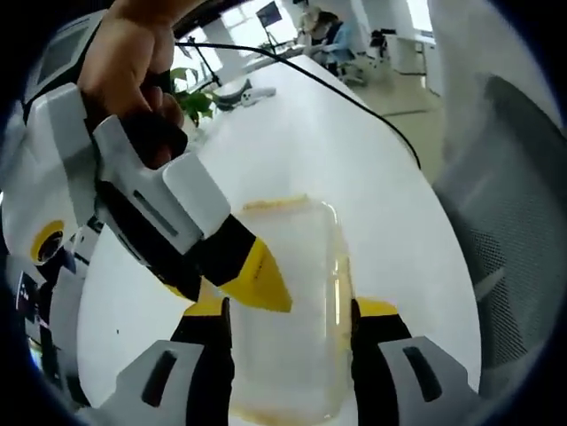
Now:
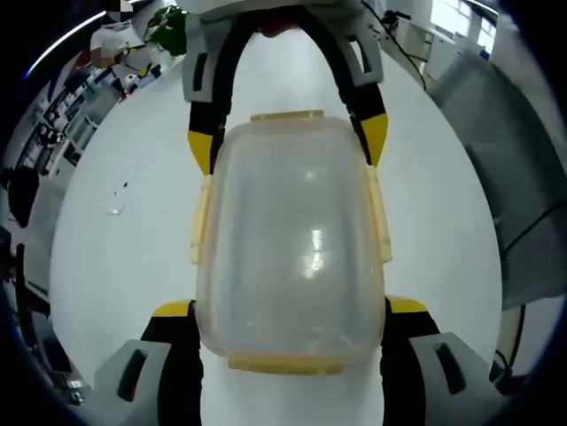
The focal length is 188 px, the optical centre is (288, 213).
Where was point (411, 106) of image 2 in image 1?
[400, 261]
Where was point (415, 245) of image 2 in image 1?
out of view
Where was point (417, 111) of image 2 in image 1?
[410, 269]
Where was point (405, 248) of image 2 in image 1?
out of view
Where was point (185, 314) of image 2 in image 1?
on the gripper
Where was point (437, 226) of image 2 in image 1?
out of view
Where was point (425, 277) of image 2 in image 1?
out of view
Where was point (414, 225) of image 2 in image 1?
out of view
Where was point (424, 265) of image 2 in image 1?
out of view
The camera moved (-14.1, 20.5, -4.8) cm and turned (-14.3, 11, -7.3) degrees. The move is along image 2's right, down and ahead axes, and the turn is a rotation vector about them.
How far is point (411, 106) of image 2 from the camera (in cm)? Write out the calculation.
Match in image 1: (400, 261)
Lens distortion: too large to triangulate
Depth by eye ≈ 23.9 cm
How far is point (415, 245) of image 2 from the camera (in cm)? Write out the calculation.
Match in image 1: out of view, so can't triangulate
Depth by eye ≈ 15.8 cm
